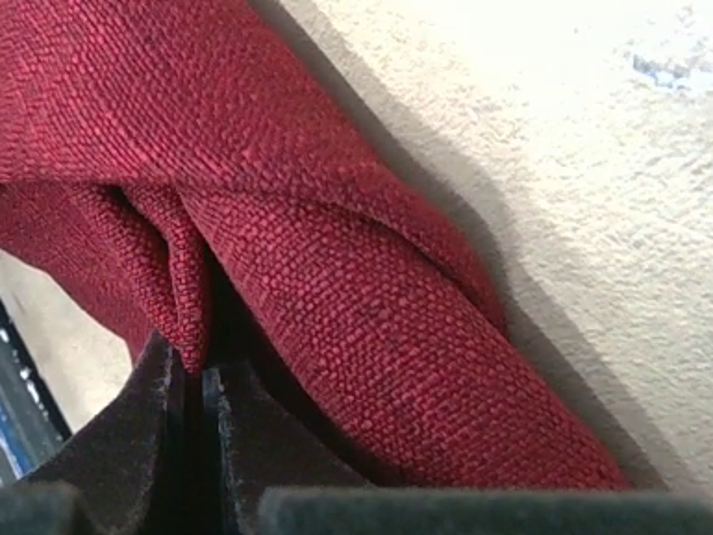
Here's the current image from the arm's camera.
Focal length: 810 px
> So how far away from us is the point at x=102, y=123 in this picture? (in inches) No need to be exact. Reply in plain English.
The point at x=102, y=123 is at a depth of 4 in.
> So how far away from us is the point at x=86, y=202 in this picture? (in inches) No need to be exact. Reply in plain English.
The point at x=86, y=202 is at a depth of 5 in.
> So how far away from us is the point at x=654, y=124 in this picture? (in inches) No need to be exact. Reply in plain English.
The point at x=654, y=124 is at a depth of 3 in.
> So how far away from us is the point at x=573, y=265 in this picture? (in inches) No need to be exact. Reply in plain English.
The point at x=573, y=265 is at a depth of 4 in.
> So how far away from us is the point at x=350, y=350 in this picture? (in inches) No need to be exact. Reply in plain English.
The point at x=350, y=350 is at a depth of 4 in.
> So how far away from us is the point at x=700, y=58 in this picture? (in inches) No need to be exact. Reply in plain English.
The point at x=700, y=58 is at a depth of 3 in.
